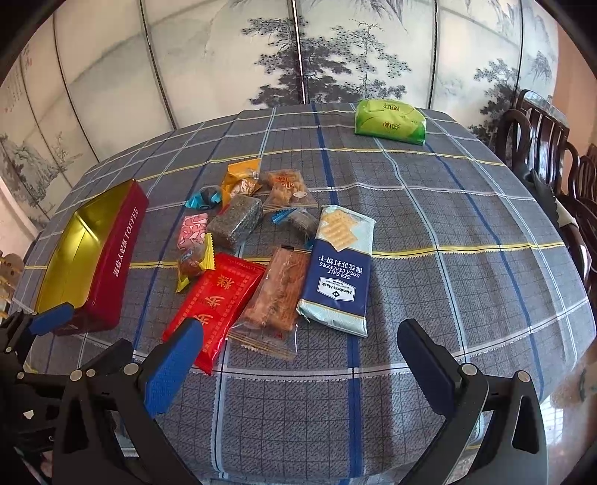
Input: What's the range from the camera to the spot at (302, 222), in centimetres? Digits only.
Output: 22.6
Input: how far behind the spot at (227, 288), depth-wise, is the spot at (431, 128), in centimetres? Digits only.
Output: 21.8
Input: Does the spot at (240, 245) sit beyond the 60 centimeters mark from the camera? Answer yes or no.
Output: no
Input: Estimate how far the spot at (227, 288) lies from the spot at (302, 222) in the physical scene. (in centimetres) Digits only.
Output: 9.6
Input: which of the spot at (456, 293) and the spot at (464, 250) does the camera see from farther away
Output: spot at (464, 250)
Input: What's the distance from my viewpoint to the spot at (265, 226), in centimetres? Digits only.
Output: 25.6
